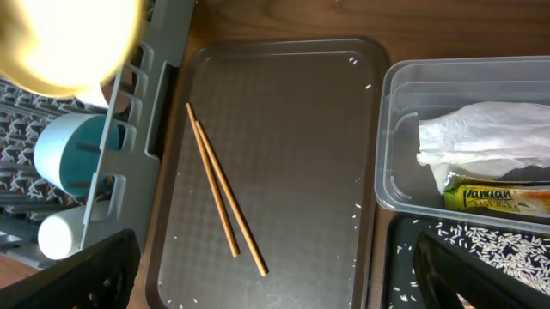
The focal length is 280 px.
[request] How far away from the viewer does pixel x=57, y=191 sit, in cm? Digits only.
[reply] 47.6
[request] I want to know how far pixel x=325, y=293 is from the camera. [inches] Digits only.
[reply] 12.8
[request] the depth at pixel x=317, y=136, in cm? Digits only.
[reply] 36.0
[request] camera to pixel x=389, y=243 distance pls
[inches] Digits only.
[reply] 12.3
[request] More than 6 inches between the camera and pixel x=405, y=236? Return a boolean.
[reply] True
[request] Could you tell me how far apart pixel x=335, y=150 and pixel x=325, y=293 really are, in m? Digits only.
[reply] 0.171
